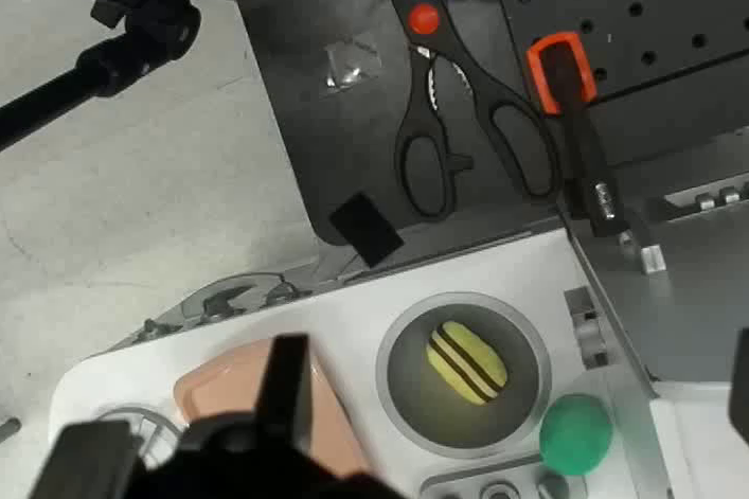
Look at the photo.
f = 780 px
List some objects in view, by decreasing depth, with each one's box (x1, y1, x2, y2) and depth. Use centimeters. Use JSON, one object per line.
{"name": "gray metal bowl", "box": [377, 292, 551, 459], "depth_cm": 76.6}
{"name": "yellow striped toy", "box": [427, 321, 507, 405], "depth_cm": 74.9}
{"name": "green ball", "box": [539, 394, 613, 476], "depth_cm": 69.1}

